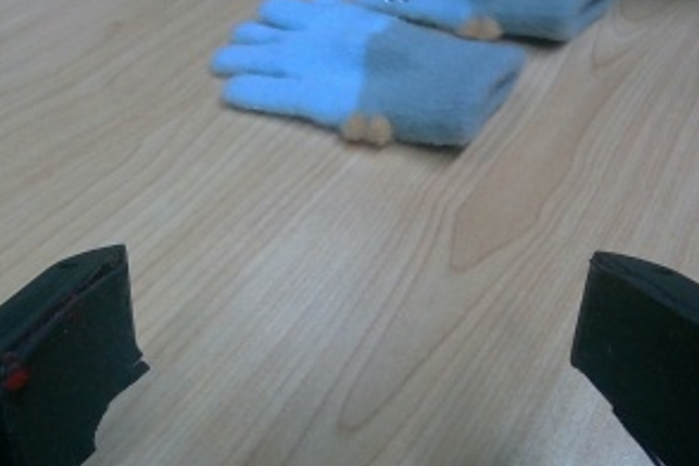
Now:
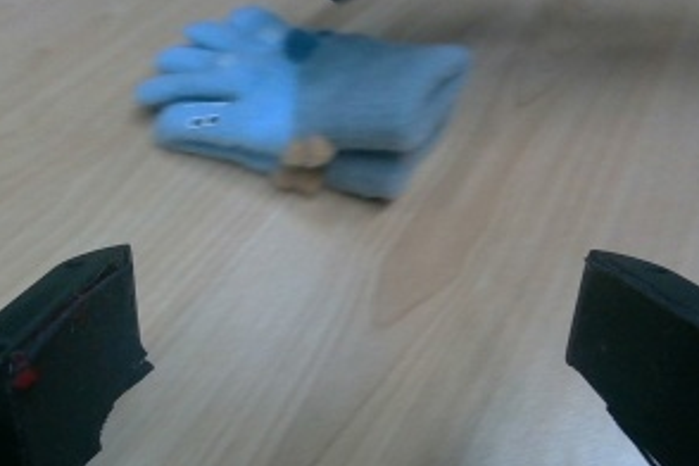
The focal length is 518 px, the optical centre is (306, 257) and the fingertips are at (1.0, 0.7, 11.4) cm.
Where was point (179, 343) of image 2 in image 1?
[253, 282]
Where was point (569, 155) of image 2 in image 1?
[650, 113]
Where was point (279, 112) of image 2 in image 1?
[343, 89]
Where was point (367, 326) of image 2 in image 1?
[443, 269]
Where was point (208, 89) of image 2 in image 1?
[272, 66]
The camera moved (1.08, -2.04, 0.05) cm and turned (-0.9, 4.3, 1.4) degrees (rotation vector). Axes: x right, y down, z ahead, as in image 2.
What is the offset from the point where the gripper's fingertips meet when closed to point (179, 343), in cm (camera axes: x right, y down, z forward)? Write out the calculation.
Same point in image 1: (253, 282)
Lens distortion: small
Without the rotation = (253, 282) rotated by (0.9, -4.3, -1.4) degrees = (214, 276)
Shift in y = 276 - 343 = -67 px
Pixels from centre = 276 - 257 = 19 px
Depth = (focal length * move down - pixels from centre * move ahead) / shift = (518 * (-2.04) - 19 * 0.05) / (-67) = (-1056.72 - 0.95) / (-67) = -1057.67 / (-67) = 15.8 cm
Right of the camera = (x - centre x) * depth / focal length = (179 - 306) * 15.8 / 518 = -3.9 cm
Down from the camera = (y - centre y) * depth / focal length = (343 - 257) * 15.8 / 518 = 2.6 cm
From the fingertips = (right, down, depth) - fingertips = (-3.9, 2.6, 15.8) - (1.0, 0.7, 11.4) = (-4.9, 1.9, 4.4) cm
Is that point where the fingertips would close? no
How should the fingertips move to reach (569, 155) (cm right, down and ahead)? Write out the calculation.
Same point in image 1: (650, 113)
Lens distortion: small
Without the rotation = (650, 113) rotated by (0.9, -4.3, -1.4) degrees = (594, 103)
Shift in y = 103 - 155 = -52 px
Pixels from centre = 103 - 257 = -154 px
Depth = (focal length * move down - pixels from centre * move ahead) / shift = (518 * (-2.04) - (-154) * 0.05) / (-52) = (-1056.72 - (-7.7)) / (-52) = -1049.02 / (-52) = 20.2 cm
Right of the camera = (x - centre x) * depth / focal length = (569 - 306) * 20.2 / 518 = 10.3 cm
Down from the camera = (y - centre y) * depth / focal length = (155 - 257) * 20.2 / 518 = -4.0 cm
From the fingertips = (right, down, depth) - fingertips = (10.3, -4.0, 20.2) - (1.0, 0.7, 11.4) = (9.3, -4.7, 8.8) cm
Is that point where the fingertips would close? no
